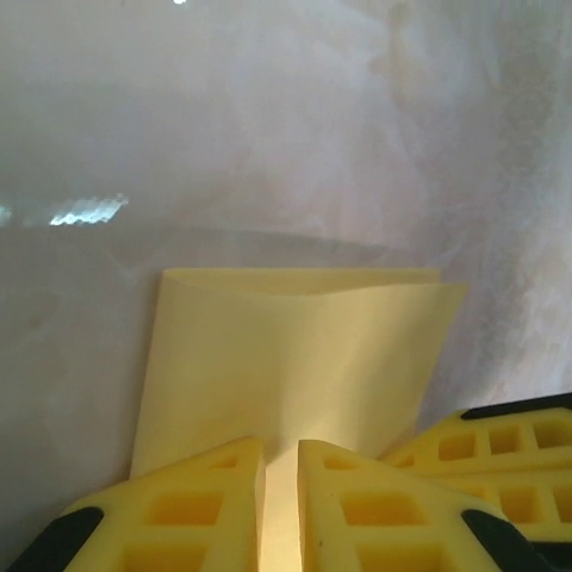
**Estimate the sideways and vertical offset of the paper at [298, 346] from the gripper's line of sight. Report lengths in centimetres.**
Right by 0.3cm / up by 1.8cm.

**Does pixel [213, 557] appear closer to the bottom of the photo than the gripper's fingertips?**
Yes.

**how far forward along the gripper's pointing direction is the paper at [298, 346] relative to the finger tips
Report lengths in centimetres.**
Approx. 1.4cm.

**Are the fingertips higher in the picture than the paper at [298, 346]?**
No.

